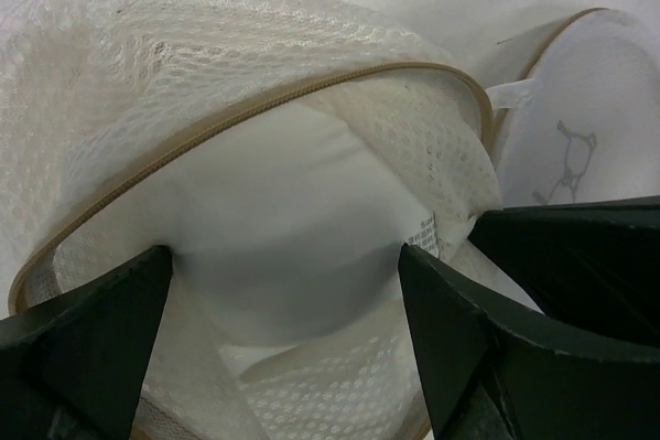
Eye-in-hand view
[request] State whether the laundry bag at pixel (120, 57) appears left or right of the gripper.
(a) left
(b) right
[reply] (a) left
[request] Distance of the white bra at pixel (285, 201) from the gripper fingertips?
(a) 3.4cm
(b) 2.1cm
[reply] (b) 2.1cm
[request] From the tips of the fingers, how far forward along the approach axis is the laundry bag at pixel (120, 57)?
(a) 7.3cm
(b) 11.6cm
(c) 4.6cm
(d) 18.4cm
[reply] (c) 4.6cm
